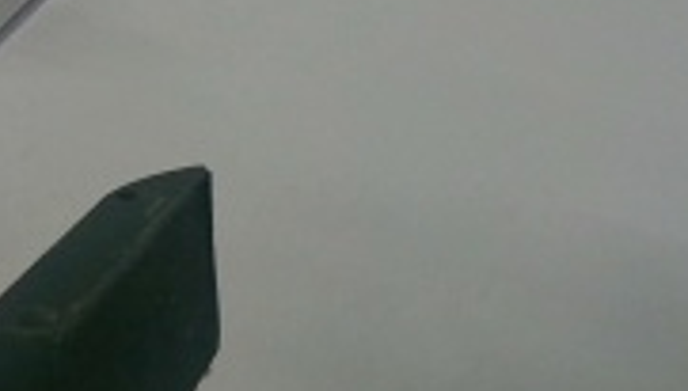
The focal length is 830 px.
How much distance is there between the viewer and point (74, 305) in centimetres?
7.0

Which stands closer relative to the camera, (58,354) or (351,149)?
(58,354)

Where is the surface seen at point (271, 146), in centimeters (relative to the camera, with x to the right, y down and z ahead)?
(-1.6, -1.1, 19.2)

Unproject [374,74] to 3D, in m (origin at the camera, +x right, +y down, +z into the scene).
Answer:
(0.008, -0.030, 0.200)

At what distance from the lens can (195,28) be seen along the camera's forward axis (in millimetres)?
219

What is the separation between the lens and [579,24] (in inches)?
7.88

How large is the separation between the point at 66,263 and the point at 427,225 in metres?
0.105

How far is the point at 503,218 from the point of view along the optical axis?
17.1cm

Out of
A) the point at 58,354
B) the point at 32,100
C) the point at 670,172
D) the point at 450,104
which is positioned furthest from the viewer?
the point at 32,100

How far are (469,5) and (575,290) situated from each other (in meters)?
0.086

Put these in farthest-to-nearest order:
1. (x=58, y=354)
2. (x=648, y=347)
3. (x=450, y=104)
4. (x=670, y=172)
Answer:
(x=450, y=104), (x=670, y=172), (x=648, y=347), (x=58, y=354)

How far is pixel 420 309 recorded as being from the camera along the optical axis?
0.532 feet

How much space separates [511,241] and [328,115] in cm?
5.4

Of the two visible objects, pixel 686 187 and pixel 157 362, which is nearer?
pixel 157 362

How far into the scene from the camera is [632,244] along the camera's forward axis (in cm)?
16.3

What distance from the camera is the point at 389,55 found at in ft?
0.668

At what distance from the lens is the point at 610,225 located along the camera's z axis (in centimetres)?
16.6

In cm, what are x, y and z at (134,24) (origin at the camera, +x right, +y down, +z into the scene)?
(-5.4, -4.5, 22.3)

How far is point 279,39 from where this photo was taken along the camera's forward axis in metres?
0.212

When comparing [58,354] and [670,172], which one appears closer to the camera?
[58,354]

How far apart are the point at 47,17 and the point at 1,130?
1.60 inches

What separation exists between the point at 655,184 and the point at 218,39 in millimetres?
114
